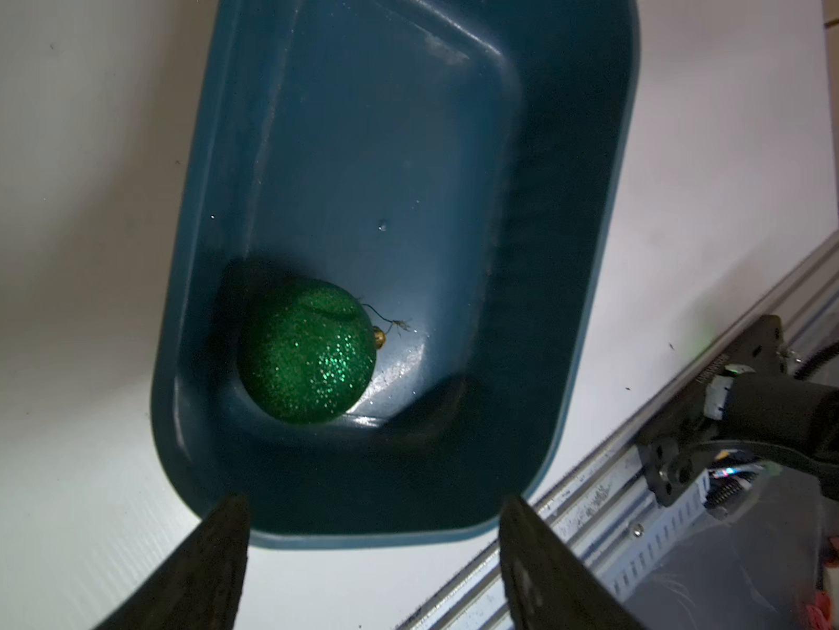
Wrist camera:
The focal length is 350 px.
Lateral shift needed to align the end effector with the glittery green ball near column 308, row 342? 2.5 centimeters left
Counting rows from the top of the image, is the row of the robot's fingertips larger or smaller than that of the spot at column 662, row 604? smaller
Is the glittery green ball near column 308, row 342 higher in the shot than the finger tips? yes
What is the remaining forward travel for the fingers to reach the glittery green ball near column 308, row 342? 5.2 centimeters
